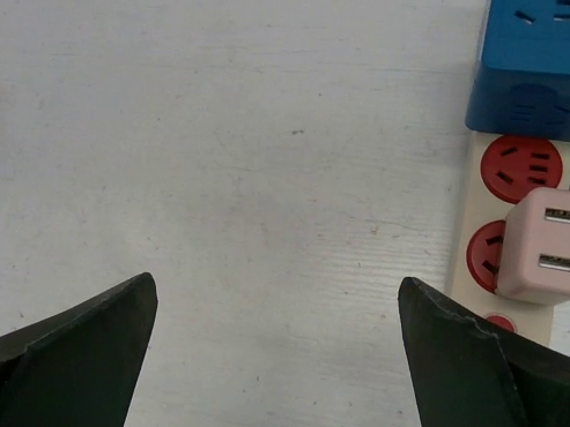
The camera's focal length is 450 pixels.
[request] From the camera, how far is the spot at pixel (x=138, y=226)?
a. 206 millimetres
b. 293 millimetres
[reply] b. 293 millimetres
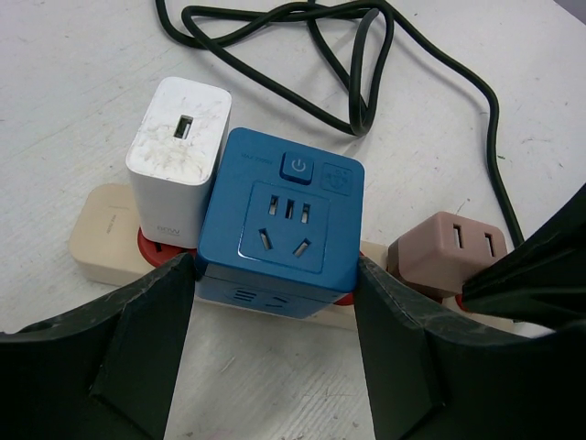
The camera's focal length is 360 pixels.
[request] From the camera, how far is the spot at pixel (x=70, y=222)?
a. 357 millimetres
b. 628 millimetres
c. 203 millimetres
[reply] c. 203 millimetres
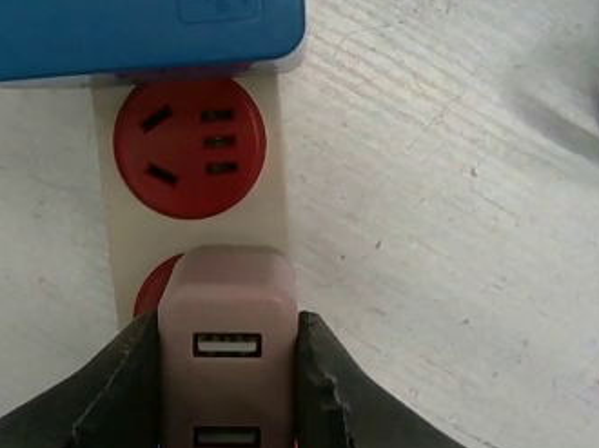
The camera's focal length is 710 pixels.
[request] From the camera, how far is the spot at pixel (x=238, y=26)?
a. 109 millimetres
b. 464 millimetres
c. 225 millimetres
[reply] a. 109 millimetres
